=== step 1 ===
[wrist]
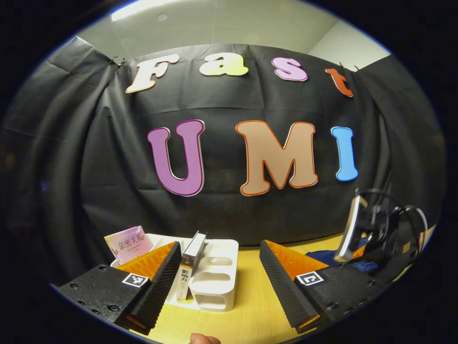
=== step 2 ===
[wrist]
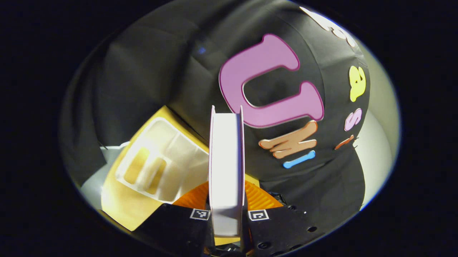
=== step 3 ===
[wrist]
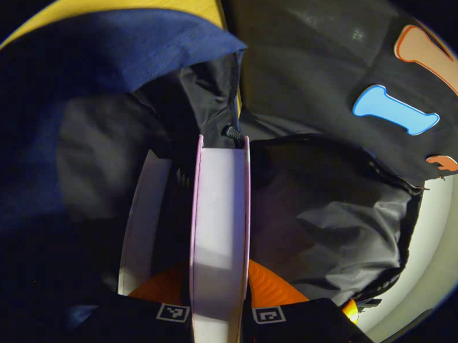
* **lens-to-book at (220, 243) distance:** 90 mm
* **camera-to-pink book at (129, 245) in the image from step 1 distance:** 340 mm
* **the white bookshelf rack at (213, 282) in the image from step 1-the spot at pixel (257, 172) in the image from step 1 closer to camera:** the white bookshelf rack at (213, 282) in the image from step 1
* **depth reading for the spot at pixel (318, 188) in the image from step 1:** 565 mm
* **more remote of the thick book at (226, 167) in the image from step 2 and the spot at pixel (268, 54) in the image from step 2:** the spot at pixel (268, 54) in the image from step 2
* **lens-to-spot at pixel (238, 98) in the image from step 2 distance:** 251 mm
